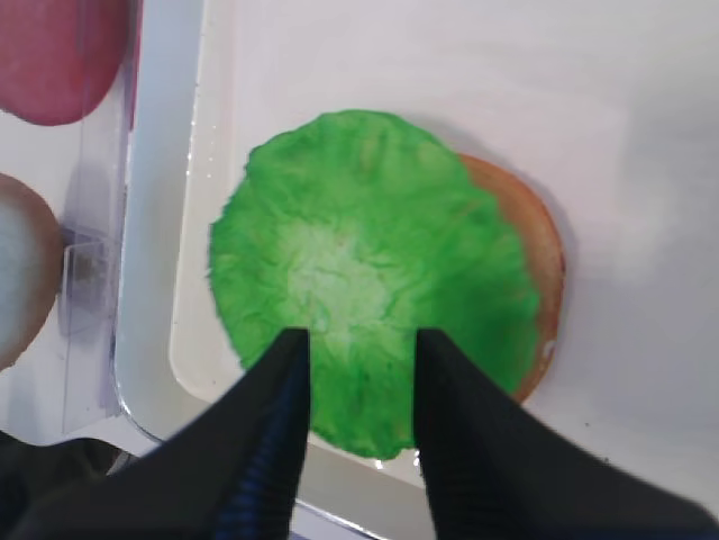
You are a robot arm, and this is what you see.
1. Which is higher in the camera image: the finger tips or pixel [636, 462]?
The finger tips.
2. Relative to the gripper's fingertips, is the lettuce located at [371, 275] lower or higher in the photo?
Higher.
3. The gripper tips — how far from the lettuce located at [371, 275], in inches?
Approximately 2.8 in.
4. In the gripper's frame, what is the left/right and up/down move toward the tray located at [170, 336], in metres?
Left by 0.089 m, down by 0.064 m.
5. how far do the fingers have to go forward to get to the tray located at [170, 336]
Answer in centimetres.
Approximately 12.2 cm.
